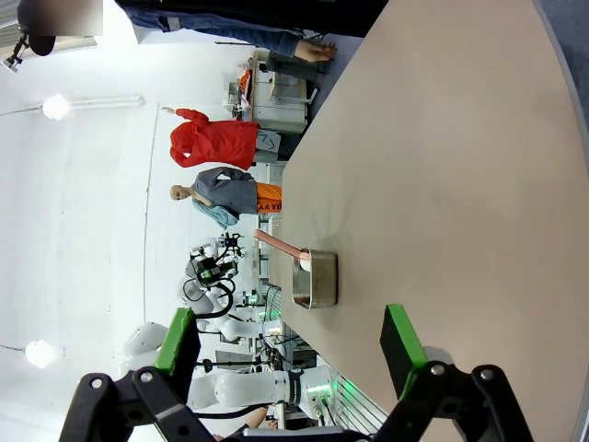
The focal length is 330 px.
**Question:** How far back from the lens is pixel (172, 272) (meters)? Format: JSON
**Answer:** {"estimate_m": 4.58}

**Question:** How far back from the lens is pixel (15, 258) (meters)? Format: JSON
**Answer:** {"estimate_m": 3.79}

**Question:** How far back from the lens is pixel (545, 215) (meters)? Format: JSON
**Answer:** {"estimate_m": 0.20}

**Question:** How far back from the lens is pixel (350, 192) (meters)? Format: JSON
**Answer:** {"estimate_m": 0.59}

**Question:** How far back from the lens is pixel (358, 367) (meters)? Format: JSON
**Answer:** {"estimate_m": 0.52}

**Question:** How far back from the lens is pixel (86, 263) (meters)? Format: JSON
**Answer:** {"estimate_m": 4.18}

